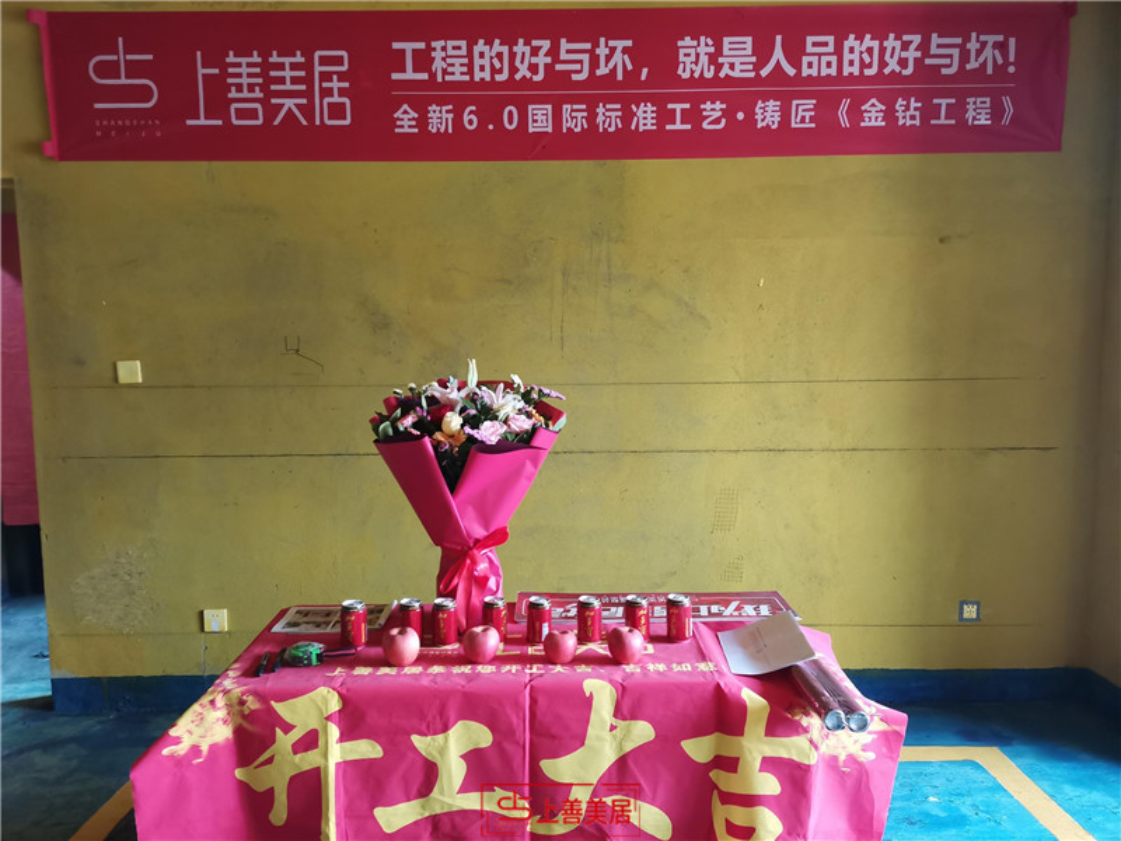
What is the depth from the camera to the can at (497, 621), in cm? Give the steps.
Edges: (501, 597), (501, 642)
True size parallel to the image plane ≈ 12.3 cm
Size in the image = 642 − 597 = 45 px
Focal length ≈ 840 px
Distance = focal length × true size / size in the image = 840 × 12.3 / 45 = 229.6 cm
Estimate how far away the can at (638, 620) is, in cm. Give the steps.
Edges: (646, 597), (645, 641)
True size parallel to the image plane ≈ 11.8 cm
Size in the image = √((646 − 645)² + (641 − 597)²) = 44 px
Distance = focal length × true size / size in the image = 840 × 11.8 / 44 = 225.3 cm
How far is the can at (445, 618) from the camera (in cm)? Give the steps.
Edges: (443, 597), (446, 646)
True size parallel to the image plane ≈ 13.2 cm
Size in the image = √((446 − 443)² + (646 − 597)²) = 49 px
Distance = focal length × true size / size in the image = 840 × 13.2 / 49 = 226.3 cm
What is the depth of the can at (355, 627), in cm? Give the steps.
Edges: (355, 599), (355, 650)
True size parallel to the image plane ≈ 13.6 cm
Size in the image = 650 − 599 = 51 px
Distance = focal length × true size / size in the image = 840 × 13.6 / 51 = 224.0 cm
